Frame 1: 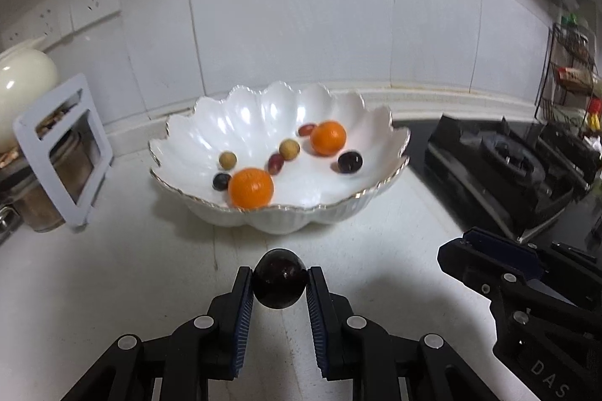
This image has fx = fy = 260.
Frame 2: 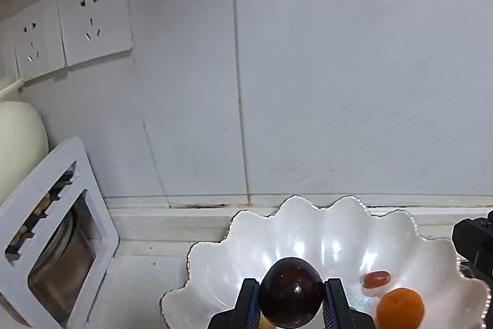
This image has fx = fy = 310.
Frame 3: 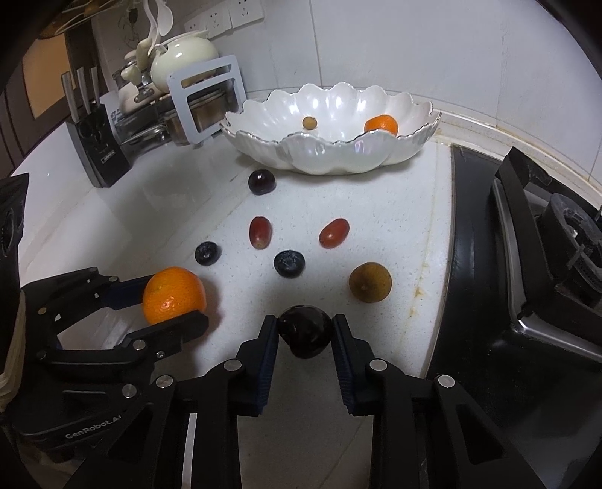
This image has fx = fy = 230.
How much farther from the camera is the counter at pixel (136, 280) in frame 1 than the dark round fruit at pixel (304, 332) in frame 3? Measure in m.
0.10 m
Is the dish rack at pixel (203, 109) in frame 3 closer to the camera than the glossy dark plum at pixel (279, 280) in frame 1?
No
